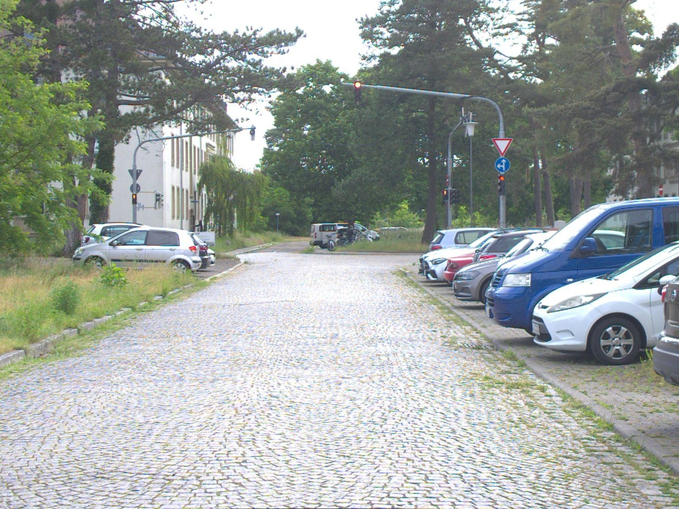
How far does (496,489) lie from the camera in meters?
8.58

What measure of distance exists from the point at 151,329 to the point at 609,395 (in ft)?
32.5

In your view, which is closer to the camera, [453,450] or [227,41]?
[453,450]

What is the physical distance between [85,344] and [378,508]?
41.2 feet

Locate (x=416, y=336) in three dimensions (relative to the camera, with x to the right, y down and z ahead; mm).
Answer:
(1093, 1145, 20531)

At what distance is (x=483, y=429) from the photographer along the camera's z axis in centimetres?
1117

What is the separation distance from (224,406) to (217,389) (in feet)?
4.88

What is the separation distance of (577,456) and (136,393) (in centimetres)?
487

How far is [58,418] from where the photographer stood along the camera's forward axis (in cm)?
1178

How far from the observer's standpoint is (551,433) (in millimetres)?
11359

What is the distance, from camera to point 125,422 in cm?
1144

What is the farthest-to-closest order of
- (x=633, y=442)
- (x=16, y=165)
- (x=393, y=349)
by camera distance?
(x=16, y=165) > (x=393, y=349) > (x=633, y=442)

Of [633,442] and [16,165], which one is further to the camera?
[16,165]

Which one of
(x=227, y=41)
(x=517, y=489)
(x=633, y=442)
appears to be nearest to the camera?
(x=517, y=489)

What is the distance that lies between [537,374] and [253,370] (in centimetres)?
315

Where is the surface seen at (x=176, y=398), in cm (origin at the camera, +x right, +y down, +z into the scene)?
(-146, 128, 1301)

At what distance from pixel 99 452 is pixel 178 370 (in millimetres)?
5979

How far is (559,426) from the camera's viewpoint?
11914mm

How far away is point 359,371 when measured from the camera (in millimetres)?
15826

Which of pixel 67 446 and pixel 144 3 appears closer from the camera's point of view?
pixel 67 446

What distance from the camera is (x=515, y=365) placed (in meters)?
17.2

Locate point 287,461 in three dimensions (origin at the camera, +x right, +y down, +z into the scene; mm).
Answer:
(-336, 1318, 9299)

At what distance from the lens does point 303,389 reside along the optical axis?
44.6 feet
